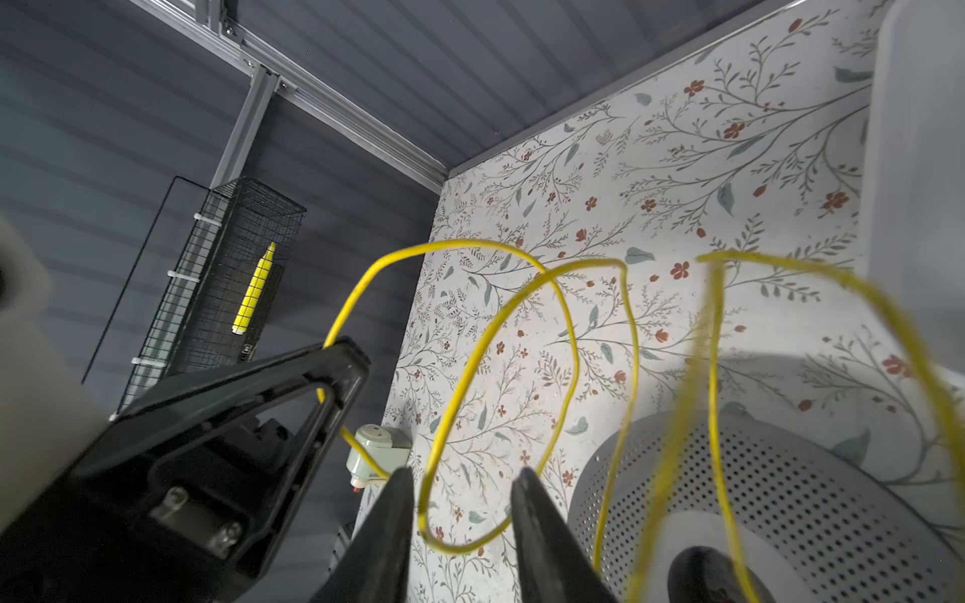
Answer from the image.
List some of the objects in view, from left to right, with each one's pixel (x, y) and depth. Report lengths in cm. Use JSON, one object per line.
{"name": "black wire basket", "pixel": [212, 311], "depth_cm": 54.1}
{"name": "gray perforated round device", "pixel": [815, 526], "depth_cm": 16.8}

